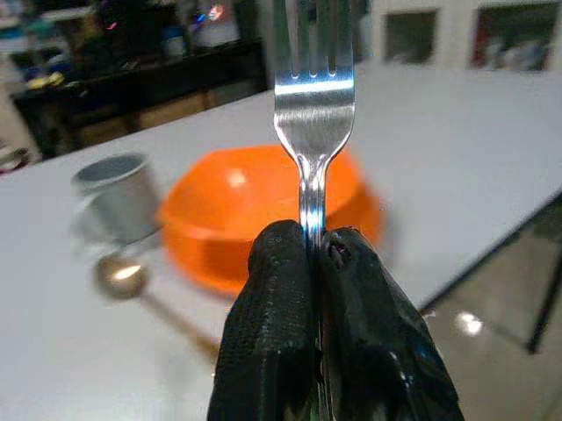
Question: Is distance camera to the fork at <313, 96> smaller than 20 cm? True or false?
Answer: true

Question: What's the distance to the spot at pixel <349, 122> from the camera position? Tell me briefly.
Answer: That's 11.3 cm.

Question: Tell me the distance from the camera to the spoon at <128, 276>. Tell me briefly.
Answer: The camera is 31.4 cm from the spoon at <128, 276>.

